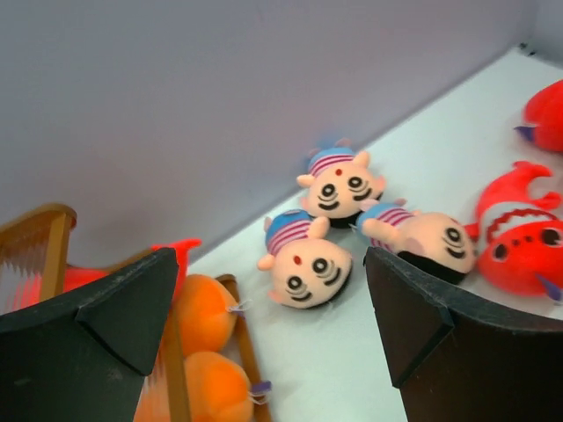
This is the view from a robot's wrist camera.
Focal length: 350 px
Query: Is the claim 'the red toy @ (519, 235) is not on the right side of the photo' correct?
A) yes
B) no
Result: B)
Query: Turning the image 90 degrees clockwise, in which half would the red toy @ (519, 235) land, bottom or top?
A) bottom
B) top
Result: A)
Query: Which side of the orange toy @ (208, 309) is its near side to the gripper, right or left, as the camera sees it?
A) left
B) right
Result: B)
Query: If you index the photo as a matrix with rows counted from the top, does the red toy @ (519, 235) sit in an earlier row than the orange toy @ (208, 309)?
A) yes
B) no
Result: A)
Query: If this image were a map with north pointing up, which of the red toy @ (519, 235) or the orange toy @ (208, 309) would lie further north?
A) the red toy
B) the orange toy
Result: A)
